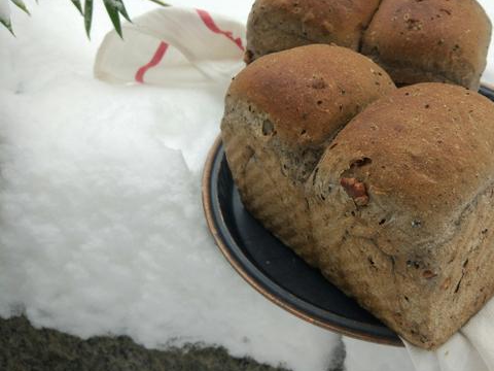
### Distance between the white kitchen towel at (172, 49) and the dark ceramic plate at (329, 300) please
304mm

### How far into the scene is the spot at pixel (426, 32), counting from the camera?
584mm

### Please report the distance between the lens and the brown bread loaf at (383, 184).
456mm

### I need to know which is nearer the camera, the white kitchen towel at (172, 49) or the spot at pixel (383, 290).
the spot at pixel (383, 290)

